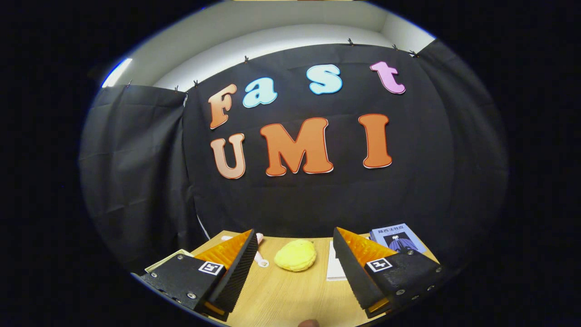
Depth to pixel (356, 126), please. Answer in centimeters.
It's about 65.0 centimeters away.
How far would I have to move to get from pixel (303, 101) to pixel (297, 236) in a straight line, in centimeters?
Around 89.3 centimeters.
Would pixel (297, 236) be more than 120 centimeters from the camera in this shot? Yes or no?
no
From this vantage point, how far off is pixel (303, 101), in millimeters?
Looks like 714 millimeters.
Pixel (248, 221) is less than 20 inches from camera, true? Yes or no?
no
